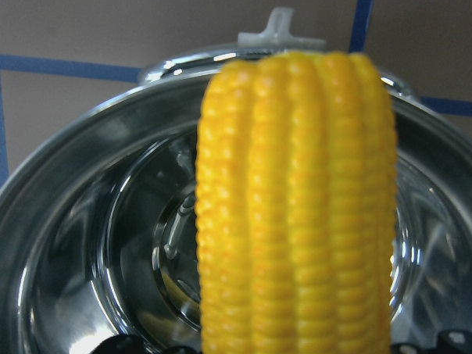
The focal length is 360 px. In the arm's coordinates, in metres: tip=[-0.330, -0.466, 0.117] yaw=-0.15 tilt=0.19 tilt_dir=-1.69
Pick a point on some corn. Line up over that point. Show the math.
Corn: at (295, 162)
Going straight down, the gripper lands at: (267, 218)
Error right in the picture: about -0.001 m
Error up in the picture: about 0.082 m
Picture right, in the arm's axes = (cos(yaw), sin(yaw)) = (cos(-0.15), sin(-0.15)) = (0.989, -0.149)
Picture up, in the arm's axes = (-sin(yaw), cos(yaw)) = (0.149, 0.989)
Move = error right * picture right + error up * picture up = -0.001 * (0.989, -0.149) + 0.082 * (0.149, 0.989) = (0.011, 0.081) m
Target = tip + move = (-0.330, -0.466) + (0.011, 0.081) = (-0.319, -0.385) m
Length of the move = sqrt(0.011^2 + 0.081^2) = 0.082 m
Lined up before the move (within 0.02 m)? 0.082 >= 0.02, so no
